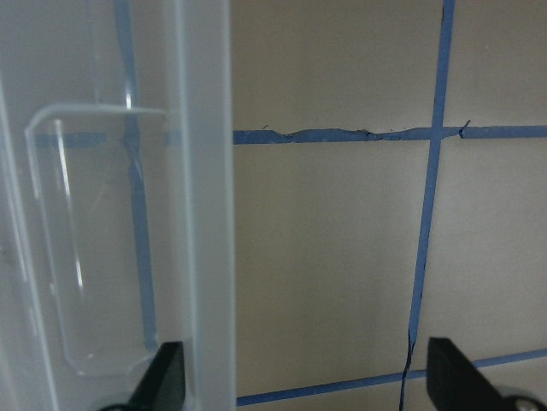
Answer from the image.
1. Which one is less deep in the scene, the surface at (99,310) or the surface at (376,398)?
surface at (99,310)
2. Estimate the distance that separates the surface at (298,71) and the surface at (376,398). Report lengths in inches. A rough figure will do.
13
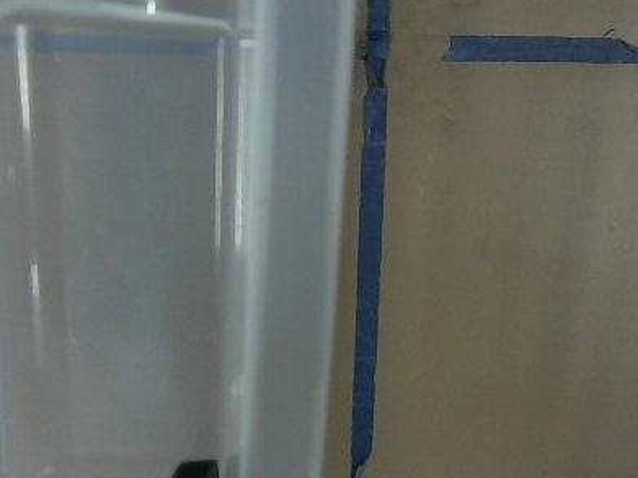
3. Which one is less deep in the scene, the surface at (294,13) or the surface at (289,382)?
surface at (294,13)
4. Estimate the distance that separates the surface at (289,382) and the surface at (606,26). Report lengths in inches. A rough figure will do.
8
